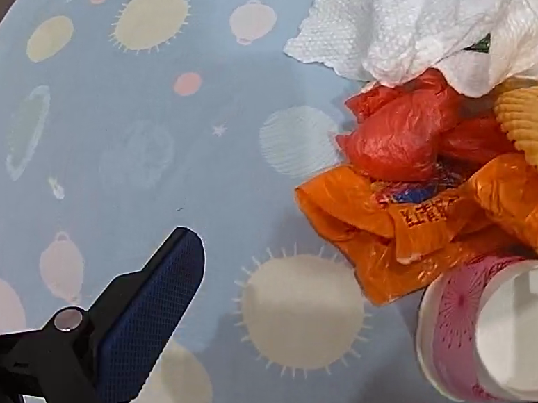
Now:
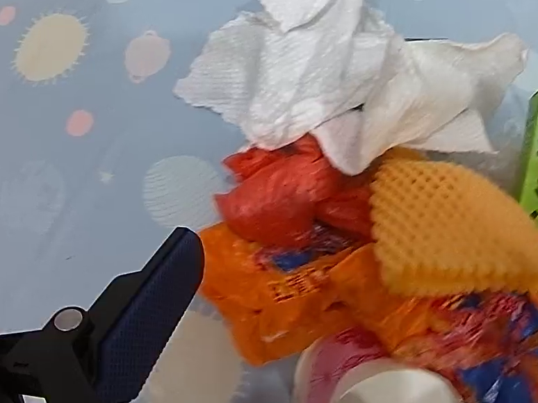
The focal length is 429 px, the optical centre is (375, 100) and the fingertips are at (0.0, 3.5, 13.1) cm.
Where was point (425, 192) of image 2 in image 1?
out of view
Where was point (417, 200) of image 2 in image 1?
out of view
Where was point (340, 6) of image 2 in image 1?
out of view
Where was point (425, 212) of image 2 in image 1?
out of view
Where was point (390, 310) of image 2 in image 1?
[531, 208]
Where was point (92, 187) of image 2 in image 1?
[204, 141]
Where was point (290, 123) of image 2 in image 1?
[414, 57]
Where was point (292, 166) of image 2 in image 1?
[416, 99]
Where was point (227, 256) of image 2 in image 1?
[350, 196]
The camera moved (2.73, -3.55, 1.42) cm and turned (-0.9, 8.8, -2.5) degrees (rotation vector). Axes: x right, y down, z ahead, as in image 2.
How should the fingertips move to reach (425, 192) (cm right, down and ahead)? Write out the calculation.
Same point in image 1: out of view, so can't triangulate
Estimated depth ≈ 15.9 cm
Right of the camera = (x − centre x) × depth ÷ focal length = (425 − 375) × 15.9 ÷ 429 = 1.9 cm
Down from the camera = (y − centre y) × depth ÷ focal length = (192 − 100) × 15.9 ÷ 429 = 3.4 cm
From the fingertips = (right, down, depth) − fingertips = (1.9, 3.4, 15.9) − (0.0, 3.5, 13.1) = (1.9, -0.1, 2.8) cm
Would closing now pinch that exact spot? no
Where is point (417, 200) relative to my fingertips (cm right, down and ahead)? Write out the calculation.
Same point in image 1: out of view, so can't triangulate
Estimated depth ≈ 15.5 cm
Right of the camera = (x − centre x) × depth ÷ focal length = (417 − 375) × 15.5 ÷ 429 = 1.5 cm
Down from the camera = (y − centre y) × depth ÷ focal length = (200 − 100) × 15.5 ÷ 429 = 3.6 cm
From the fingertips = (right, down, depth) − fingertips = (1.5, 3.6, 15.5) − (0.0, 3.5, 13.1) = (1.5, 0.1, 2.4) cm
Would closing now pinch that exact spot? no
